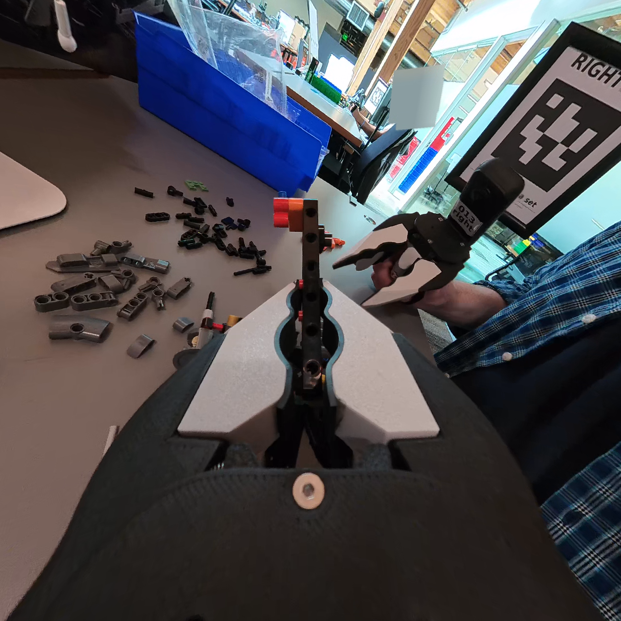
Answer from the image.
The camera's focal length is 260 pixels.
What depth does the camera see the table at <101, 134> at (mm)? 301 millimetres or so.
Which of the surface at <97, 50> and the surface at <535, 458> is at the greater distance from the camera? The surface at <97, 50> is deeper.
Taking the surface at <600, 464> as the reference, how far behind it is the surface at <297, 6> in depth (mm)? The gap is 4327 millimetres.
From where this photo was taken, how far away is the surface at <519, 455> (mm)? The camera is 248 millimetres from the surface at <519, 455>.
